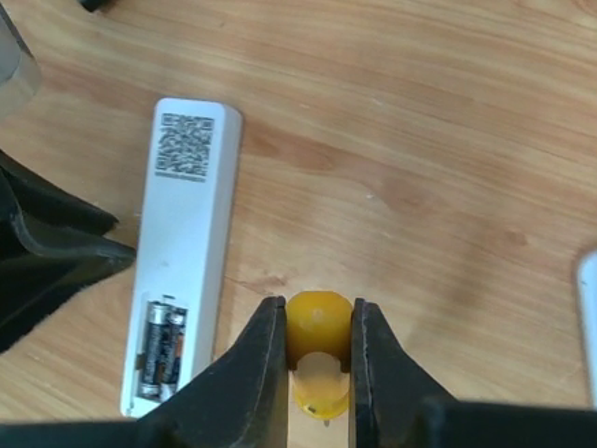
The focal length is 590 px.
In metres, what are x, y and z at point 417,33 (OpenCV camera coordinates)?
(0.050, -0.080, 0.248)

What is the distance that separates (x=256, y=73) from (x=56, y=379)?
7.47 inches

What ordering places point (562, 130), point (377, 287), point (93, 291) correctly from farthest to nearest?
point (93, 291) > point (377, 287) > point (562, 130)

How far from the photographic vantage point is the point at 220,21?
278mm

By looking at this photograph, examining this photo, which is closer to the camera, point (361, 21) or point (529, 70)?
point (529, 70)

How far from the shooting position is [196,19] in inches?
11.11

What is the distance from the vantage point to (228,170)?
0.872 feet

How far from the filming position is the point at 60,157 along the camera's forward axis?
1.011ft

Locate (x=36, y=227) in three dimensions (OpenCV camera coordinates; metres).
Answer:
(-0.092, 0.001, 0.208)

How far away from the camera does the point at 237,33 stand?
0.275m

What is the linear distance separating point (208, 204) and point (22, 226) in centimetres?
8.9

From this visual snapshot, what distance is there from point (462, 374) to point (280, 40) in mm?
167

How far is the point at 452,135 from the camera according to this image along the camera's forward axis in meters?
0.244

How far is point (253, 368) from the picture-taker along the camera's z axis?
98 millimetres

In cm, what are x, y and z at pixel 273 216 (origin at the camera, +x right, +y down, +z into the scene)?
(-1.1, -0.3, 27.0)

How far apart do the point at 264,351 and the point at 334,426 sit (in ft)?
0.560

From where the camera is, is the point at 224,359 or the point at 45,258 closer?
the point at 224,359

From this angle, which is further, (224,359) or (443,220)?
(443,220)

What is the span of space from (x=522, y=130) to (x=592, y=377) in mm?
100

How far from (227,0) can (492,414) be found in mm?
272

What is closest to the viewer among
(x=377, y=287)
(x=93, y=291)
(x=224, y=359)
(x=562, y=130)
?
(x=224, y=359)

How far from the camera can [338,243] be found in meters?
0.260

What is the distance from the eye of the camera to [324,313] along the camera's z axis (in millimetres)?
129
